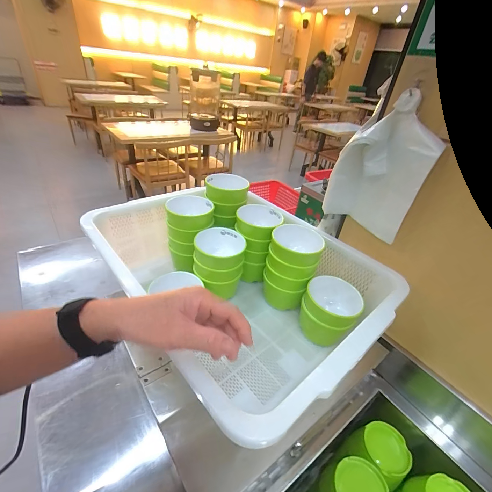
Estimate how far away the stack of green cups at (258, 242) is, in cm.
64.2
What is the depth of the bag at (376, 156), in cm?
47.3
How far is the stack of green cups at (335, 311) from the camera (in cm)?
53.8
